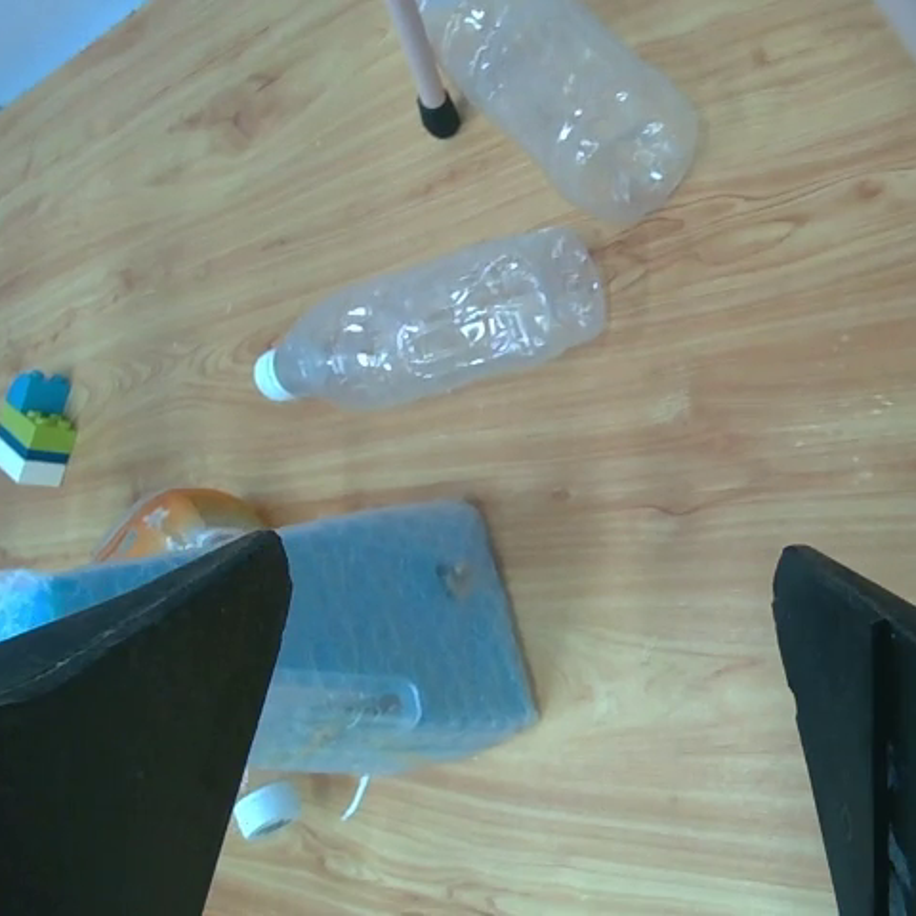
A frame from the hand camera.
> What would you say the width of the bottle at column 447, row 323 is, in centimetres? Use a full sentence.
The span of the bottle at column 447, row 323 from edge to edge is 5.8 cm.
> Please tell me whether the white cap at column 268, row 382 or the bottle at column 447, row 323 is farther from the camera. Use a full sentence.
Given the white cap at column 268, row 382 and the bottle at column 447, row 323, the farther one from the lens is the white cap.
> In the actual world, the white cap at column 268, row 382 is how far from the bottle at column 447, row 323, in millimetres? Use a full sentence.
The straight-line distance between the white cap at column 268, row 382 and the bottle at column 447, row 323 is 148 mm.
